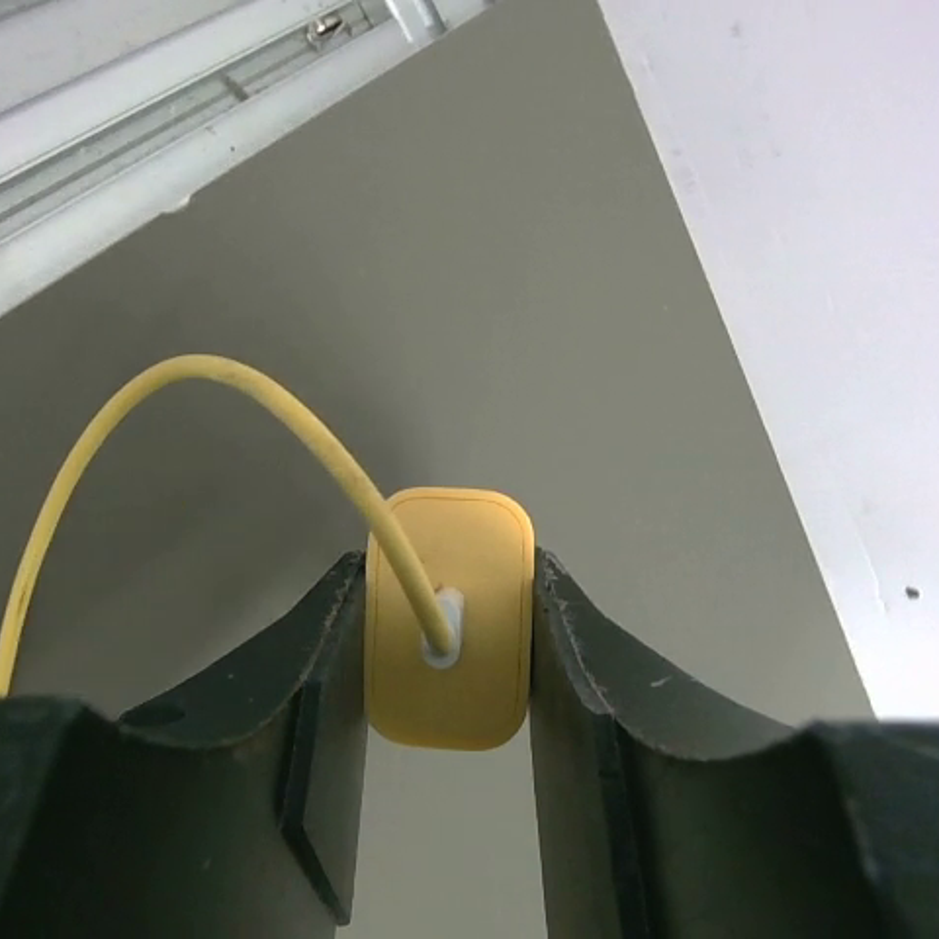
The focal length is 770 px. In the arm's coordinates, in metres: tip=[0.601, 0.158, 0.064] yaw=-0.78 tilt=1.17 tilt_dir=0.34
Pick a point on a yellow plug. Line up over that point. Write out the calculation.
Yellow plug: at (482, 568)
Where the gripper would land: (334, 566)
Gap right in the image ≈ -0.012 m (measured parallel to the ground, though from here the point appears right of the landing spot)
Gap up in the image ≈ 0.001 m
Image right, in the arm's axes = (cos(yaw), sin(yaw)) = (cos(-0.78), sin(-0.78)) = (0.711, -0.703)
Image up, in the arm's axes = (-sin(yaw), cos(yaw)) = (0.703, 0.711)
Move = gap right · image right + gap up · image up = -0.012 · (0.711, -0.703) + 0.001 · (0.703, 0.711) = (-0.008, 0.009) m
Target = tip + move = (0.601, 0.158) + (-0.008, 0.009) = (0.593, 0.167) m
Length of the move = √((-0.008)² + 0.009²) = 0.012 m
Already lined up (within 0.02 m)? 0.012 < 0.02, so yes
